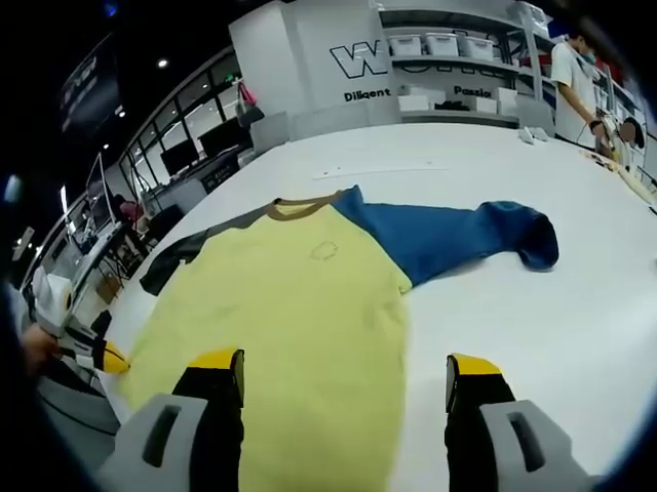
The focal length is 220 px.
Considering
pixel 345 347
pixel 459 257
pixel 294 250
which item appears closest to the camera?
pixel 345 347

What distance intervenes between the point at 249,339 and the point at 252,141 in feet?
8.73

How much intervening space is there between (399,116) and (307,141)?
1.20 metres

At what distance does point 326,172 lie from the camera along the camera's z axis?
460 millimetres

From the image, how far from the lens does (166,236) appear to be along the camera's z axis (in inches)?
19.04

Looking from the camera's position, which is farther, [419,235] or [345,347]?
[419,235]

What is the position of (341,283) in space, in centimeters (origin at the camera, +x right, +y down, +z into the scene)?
(0.0, 2.5, 20.6)

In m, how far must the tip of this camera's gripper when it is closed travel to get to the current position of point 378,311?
0.05

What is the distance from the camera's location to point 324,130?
3.241ft

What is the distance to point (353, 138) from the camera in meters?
0.70

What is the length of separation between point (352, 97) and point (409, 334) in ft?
8.72

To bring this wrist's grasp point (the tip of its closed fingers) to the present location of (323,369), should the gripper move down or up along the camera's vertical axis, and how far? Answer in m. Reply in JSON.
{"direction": "down", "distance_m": 0.029}

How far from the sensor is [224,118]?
2.71 meters

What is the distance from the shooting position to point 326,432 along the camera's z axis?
0.11 meters

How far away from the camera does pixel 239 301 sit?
0.22 meters

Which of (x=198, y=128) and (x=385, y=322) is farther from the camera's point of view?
(x=198, y=128)

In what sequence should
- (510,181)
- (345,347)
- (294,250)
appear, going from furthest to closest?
(510,181)
(294,250)
(345,347)

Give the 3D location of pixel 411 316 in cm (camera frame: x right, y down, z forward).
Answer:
(5.8, 4.9, 16.8)

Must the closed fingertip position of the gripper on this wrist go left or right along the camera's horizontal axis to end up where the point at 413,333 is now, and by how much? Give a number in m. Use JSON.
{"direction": "right", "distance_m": 0.045}

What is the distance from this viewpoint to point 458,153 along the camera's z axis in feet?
1.40

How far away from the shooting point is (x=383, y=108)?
2029mm

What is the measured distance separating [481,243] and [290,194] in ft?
1.16

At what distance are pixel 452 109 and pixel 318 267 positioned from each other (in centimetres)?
211.4

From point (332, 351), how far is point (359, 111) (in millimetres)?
1111

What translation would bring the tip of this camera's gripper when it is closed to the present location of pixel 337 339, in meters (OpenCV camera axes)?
(-0.014, 0.011, 0.037)

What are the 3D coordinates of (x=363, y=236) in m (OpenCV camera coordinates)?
(0.026, -0.024, 0.248)

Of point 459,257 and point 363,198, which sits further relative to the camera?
point 363,198
